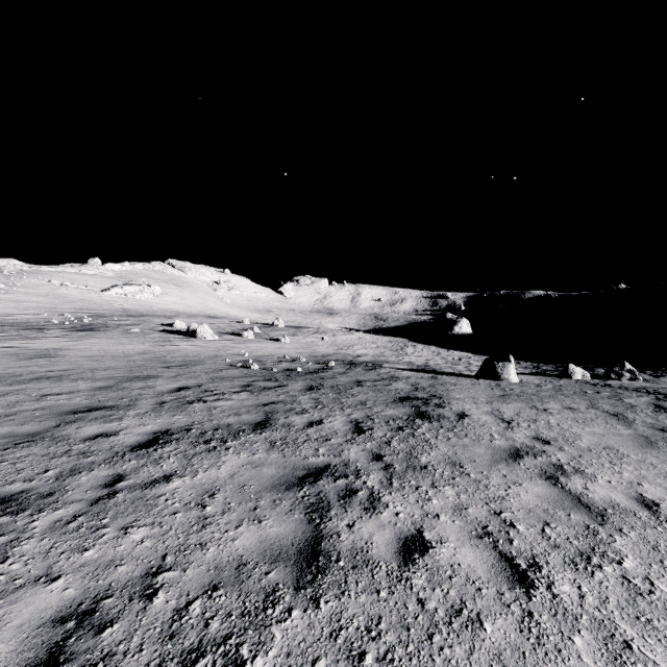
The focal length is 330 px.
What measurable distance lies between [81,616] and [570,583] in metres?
4.51

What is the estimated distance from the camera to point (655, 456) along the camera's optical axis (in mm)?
6977

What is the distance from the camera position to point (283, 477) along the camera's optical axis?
511 centimetres

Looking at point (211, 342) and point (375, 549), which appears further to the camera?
point (211, 342)

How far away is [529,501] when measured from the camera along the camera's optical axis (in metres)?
4.88

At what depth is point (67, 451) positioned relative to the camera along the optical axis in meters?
5.53

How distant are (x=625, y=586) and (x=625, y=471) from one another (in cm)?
368

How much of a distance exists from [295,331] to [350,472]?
114 ft

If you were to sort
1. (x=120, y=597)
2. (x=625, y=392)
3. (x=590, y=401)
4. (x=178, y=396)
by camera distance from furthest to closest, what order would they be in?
(x=625, y=392) → (x=590, y=401) → (x=178, y=396) → (x=120, y=597)

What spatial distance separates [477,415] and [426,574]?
6.43 metres

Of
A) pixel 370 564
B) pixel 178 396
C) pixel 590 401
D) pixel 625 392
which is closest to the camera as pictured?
pixel 370 564

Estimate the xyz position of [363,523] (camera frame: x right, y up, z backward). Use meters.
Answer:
(0.37, -2.35, -4.12)

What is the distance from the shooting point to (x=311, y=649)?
8.36 feet

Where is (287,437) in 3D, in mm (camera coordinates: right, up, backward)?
(-935, -2092, -6727)

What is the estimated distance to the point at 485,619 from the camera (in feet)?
9.53

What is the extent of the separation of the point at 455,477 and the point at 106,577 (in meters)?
4.73

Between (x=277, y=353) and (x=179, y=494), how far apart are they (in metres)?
17.3

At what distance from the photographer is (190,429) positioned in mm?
6805

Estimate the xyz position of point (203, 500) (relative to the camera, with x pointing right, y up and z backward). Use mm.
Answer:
(-1702, -2194, -4375)

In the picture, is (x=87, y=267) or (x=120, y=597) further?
(x=87, y=267)

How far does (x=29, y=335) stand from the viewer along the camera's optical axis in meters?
21.3

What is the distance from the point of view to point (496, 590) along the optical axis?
323 cm
